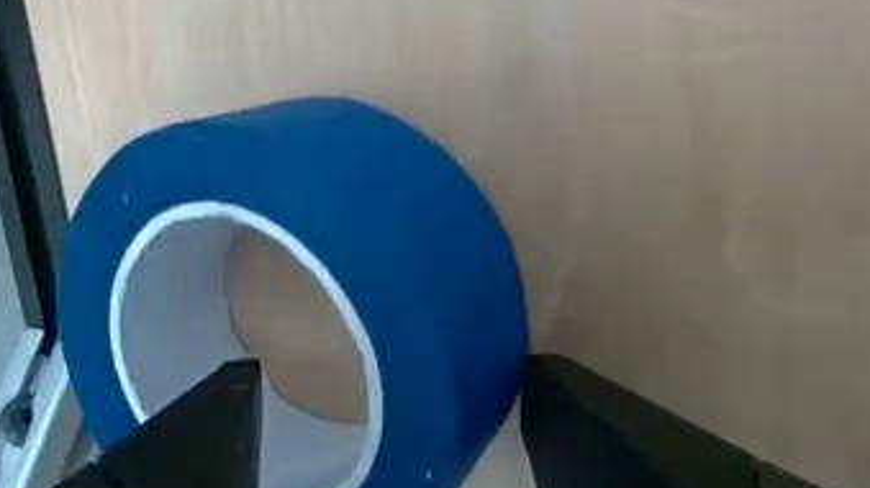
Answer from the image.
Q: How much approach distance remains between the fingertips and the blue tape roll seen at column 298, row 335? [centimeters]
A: 1.7 centimeters
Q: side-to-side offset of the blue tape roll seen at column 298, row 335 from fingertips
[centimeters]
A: Left: 1.3 centimeters
